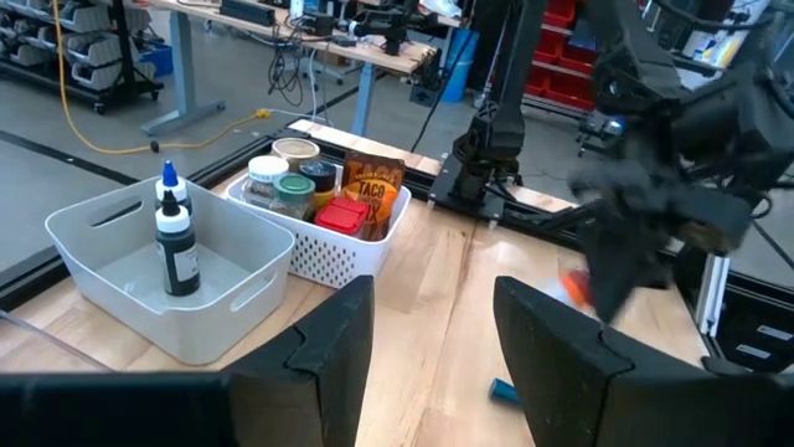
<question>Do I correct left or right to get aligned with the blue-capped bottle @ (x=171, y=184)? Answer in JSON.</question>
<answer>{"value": "left"}</answer>
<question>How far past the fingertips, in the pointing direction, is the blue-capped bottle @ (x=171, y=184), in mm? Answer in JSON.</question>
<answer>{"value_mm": 292}</answer>
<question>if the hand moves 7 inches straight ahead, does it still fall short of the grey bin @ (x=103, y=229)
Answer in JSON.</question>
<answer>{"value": true}</answer>
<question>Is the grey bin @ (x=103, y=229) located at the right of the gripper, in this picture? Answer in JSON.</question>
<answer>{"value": false}</answer>
